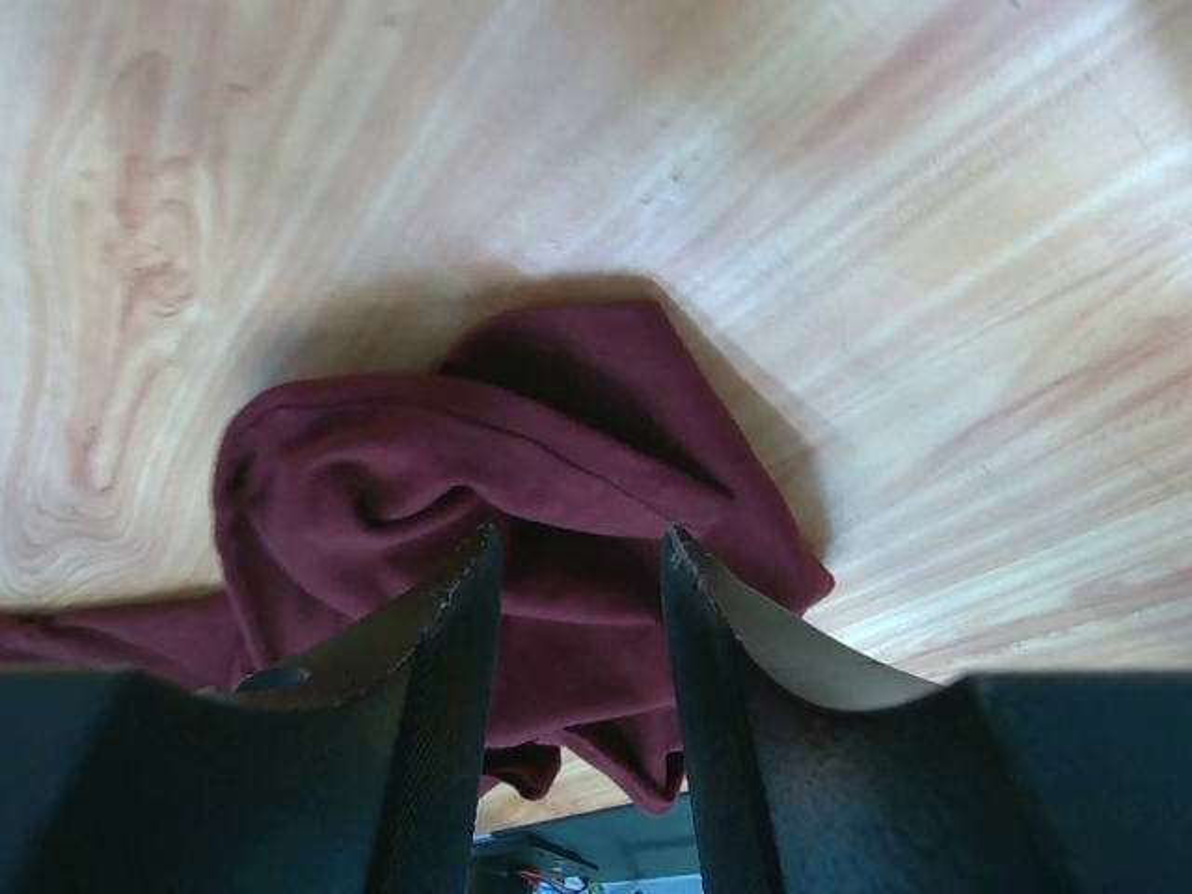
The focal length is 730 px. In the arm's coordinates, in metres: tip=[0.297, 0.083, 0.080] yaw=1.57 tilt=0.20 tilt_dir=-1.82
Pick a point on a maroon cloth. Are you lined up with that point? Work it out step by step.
Maroon cloth: pixel (568, 427)
Where the gripper would land: (624, 370)
Error right in the image ≈ -0.012 m
Error up in the image ≈ -0.009 m
Image right, in the arm's axes = (cos(yaw), sin(yaw)) = (cos(1.57), sin(1.57)) = (0.001, 1.000)
Image up, in the arm's axes = (-sin(yaw), cos(yaw)) = (-1.000, 0.001)
Move = error right × image right + error up × image up = -0.012 × (0.001, 1.000) + (-0.009) × (-1.000, 0.001) = (0.009, -0.012) m
Goal = tip + move = (0.297, 0.083) + (0.009, -0.012) = (0.306, 0.071) m
Distance to move = √(0.009² + (-0.012)²) = 0.015 m
Lined up (within 0.02 m)? 0.015 < 0.02, so yes
